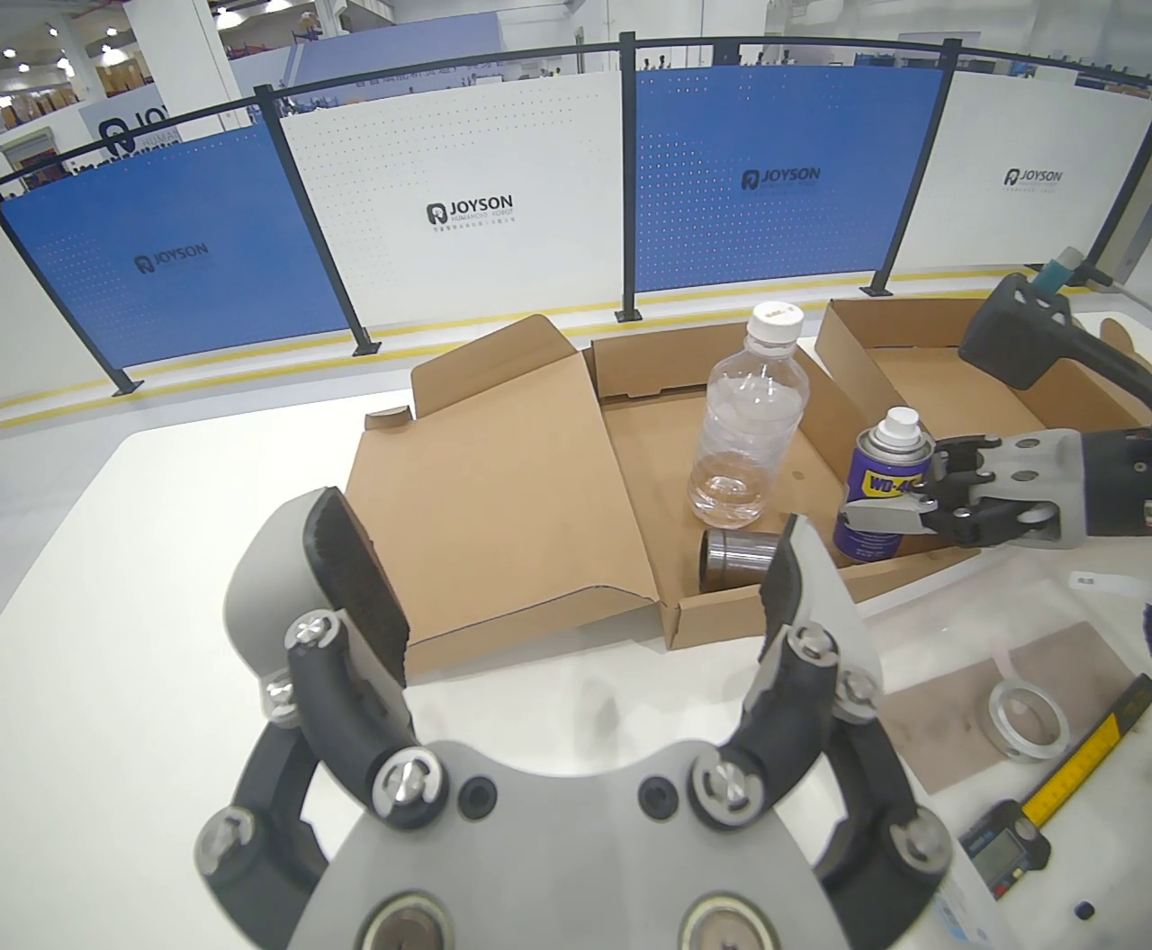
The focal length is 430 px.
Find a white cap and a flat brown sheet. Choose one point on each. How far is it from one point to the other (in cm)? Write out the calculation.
White cap: pixel (777, 326), depth ≈ 24.8 cm
Flat brown sheet: pixel (1022, 664), depth ≈ 27.4 cm
Difference across the image ≈ 29.2 cm
Depth difference = 27.4 − 24.8 = 2.6 cm
Total distance = √(difference across the image² + depth difference²) = √(29.2² + 2.6²) = 29.3 cm
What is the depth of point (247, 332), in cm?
221.5
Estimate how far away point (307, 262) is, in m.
2.001
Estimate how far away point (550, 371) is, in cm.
45.5
